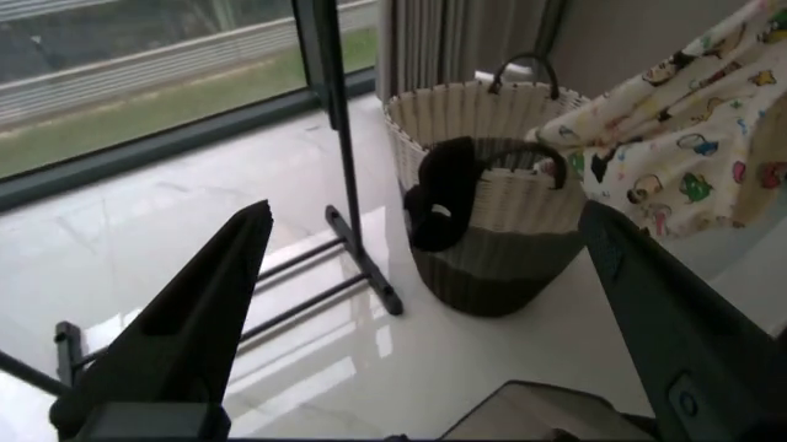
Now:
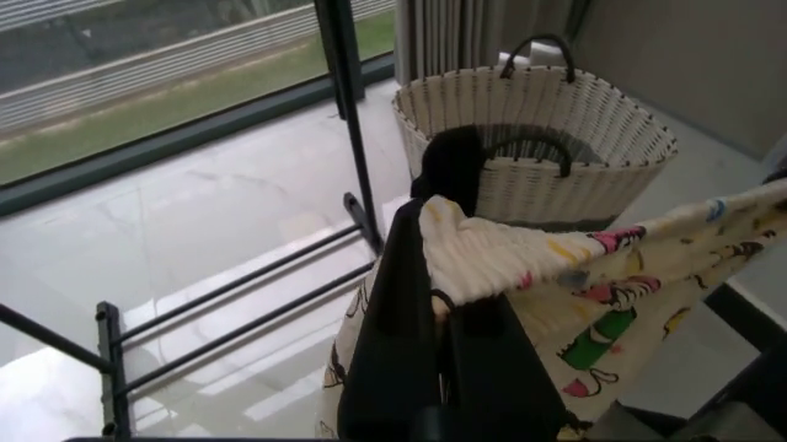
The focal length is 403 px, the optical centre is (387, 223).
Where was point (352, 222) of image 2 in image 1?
[334, 236]
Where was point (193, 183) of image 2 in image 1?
[166, 195]
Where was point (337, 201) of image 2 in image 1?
[318, 214]
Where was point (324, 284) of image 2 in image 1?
[308, 299]
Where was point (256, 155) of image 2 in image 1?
[233, 167]
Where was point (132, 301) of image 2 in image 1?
[95, 318]
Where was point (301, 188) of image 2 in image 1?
[282, 201]
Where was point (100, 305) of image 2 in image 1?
[59, 325]
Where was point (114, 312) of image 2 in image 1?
[76, 332]
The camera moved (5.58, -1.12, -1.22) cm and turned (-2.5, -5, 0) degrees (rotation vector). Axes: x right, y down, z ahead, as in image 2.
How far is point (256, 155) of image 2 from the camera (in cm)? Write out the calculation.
Match in image 1: (233, 167)
Lens distortion: small
Without the rotation = (233, 167) rotated by (2.5, 5, 0) degrees = (271, 151)
Parallax in x = 271 - 256 = 15 px
Pixels from centre = 271 - 387 = -116 px
Depth = (focal length · move right - pixels from centre · move ahead) / parallax = (403 · 5.58 - (-116) · (-1.22)) / 15 = (2248.74 - 141.52) / 15 = 2107.22 / 15 = 140.5 cm
